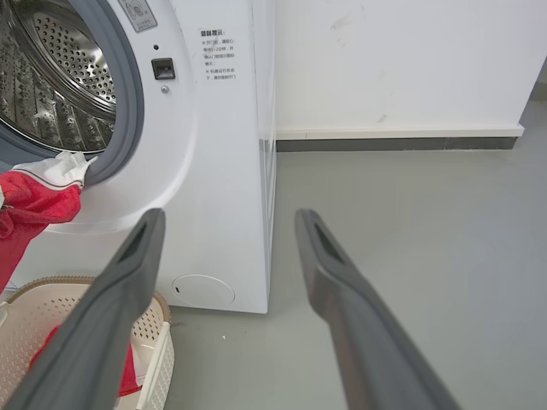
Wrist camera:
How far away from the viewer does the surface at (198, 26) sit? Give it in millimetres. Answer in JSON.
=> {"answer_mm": 293}
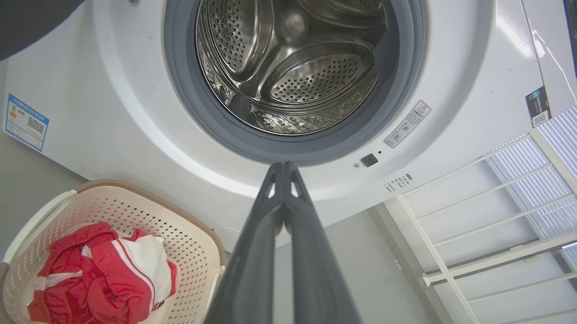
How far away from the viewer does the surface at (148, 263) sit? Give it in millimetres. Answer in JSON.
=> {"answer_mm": 396}
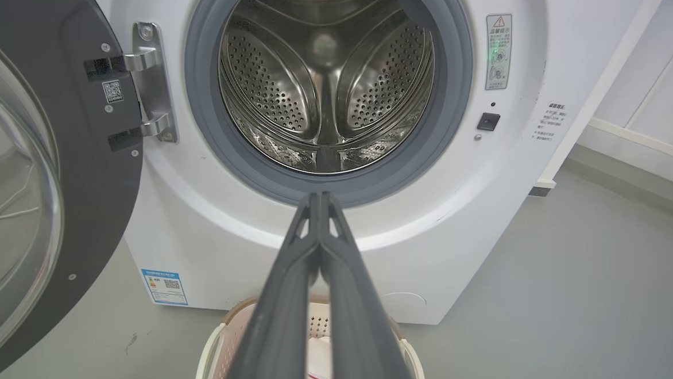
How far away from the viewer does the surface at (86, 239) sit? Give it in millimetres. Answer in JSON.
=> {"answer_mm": 296}
